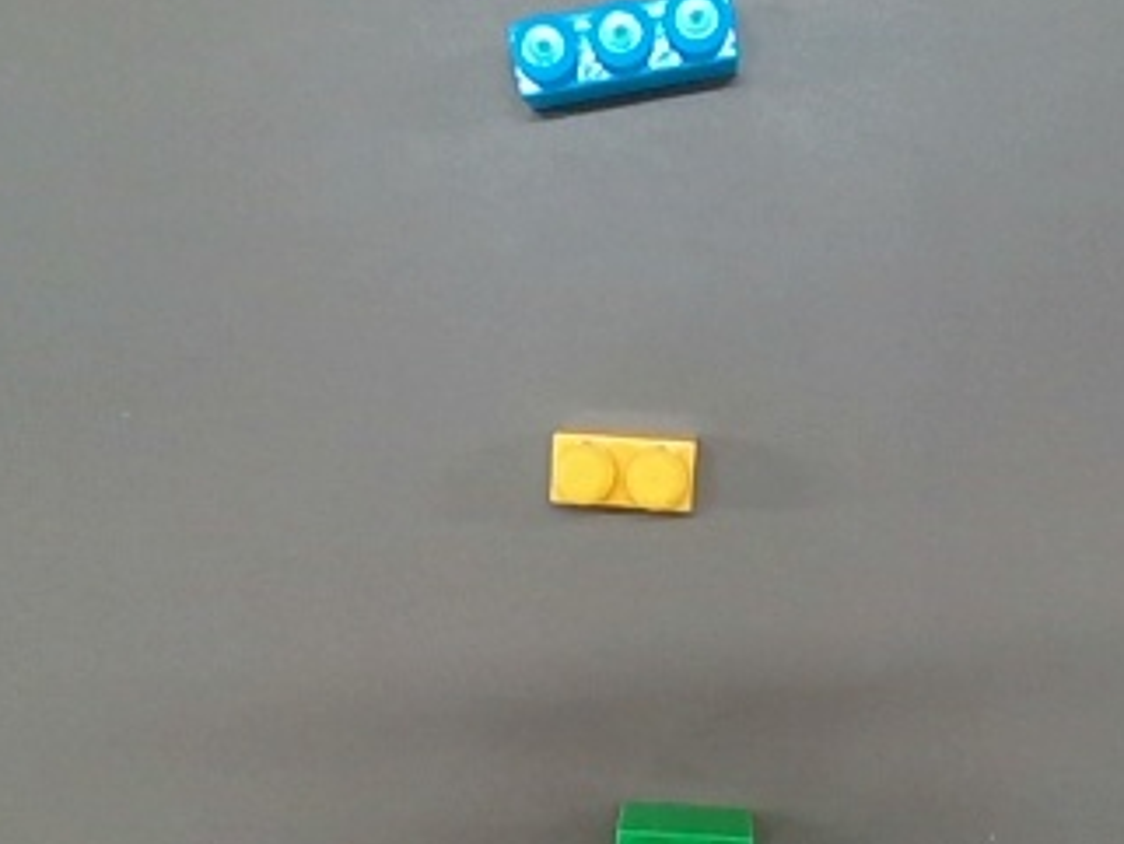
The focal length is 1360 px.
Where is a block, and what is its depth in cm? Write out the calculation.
Position in the image: (677, 40)
Opposite edges: (514, 65), (735, 28)
Span in pixels = √((735 − 514)² + (65 − 28)²) = 224 px
Real span ≈ 9.3 cm
Depth = focal length × real span ÷ span in pixels = 1360 × 9.3 ÷ 224 = 56.5 cm
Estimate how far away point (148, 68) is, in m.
0.612
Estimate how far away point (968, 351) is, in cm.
61.8
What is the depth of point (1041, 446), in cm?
62.3
